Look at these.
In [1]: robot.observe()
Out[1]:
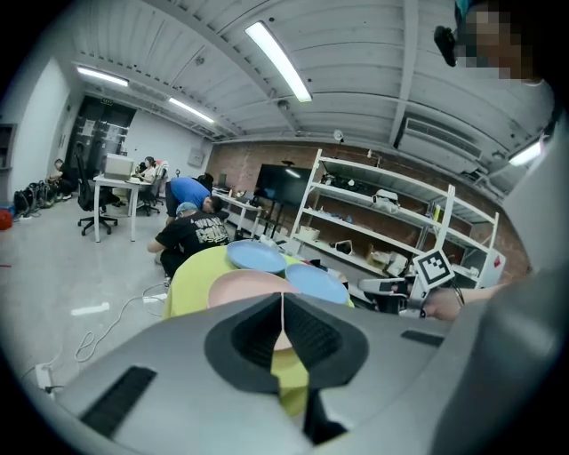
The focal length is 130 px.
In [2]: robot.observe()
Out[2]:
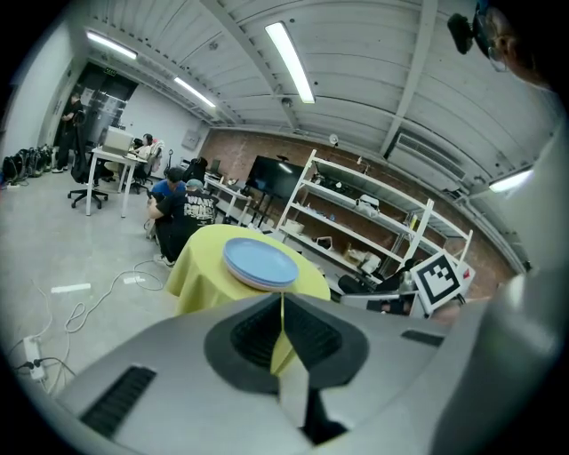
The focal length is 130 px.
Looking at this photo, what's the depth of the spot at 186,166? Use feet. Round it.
12
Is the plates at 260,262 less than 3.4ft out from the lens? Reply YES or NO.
YES.
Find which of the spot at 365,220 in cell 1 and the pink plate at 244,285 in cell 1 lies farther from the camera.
spot at 365,220 in cell 1
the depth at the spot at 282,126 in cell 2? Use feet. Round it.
9
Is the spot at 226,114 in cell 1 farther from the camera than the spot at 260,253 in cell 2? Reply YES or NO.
YES.
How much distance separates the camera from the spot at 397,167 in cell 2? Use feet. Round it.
6
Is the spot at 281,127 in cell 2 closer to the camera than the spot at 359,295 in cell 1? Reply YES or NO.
NO.
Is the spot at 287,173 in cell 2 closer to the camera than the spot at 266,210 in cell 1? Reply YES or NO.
YES.
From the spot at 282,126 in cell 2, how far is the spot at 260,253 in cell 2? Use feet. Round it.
11
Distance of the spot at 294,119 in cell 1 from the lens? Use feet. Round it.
8
